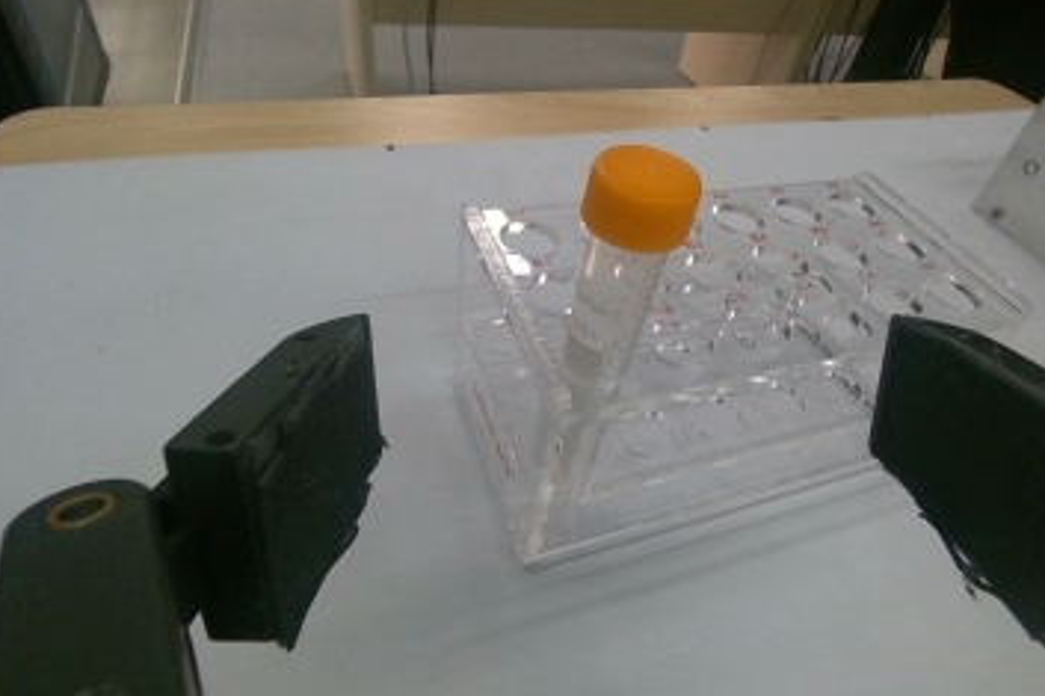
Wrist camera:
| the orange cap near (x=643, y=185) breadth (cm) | 2 |
